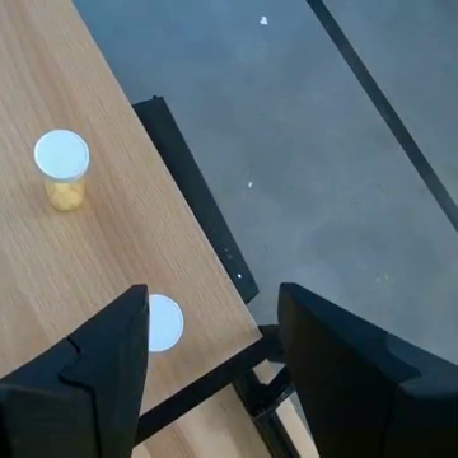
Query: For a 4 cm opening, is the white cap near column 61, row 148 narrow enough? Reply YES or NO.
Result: YES.
